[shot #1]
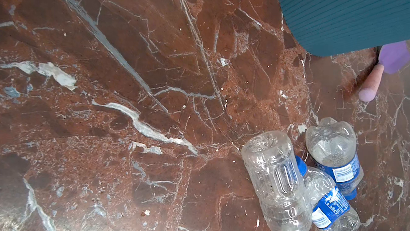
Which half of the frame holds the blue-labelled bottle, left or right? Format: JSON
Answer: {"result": "right"}
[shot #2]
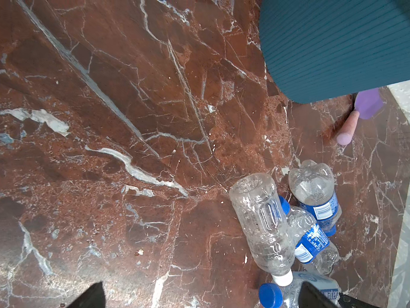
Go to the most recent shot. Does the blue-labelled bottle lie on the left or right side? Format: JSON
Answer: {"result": "right"}
